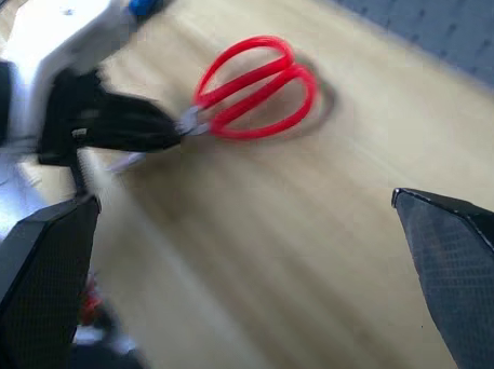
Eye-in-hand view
To grasp the scissors, the gripper must open about 88 millimeters.
In this image, the depth of the scissors is roughly 316 millimeters.
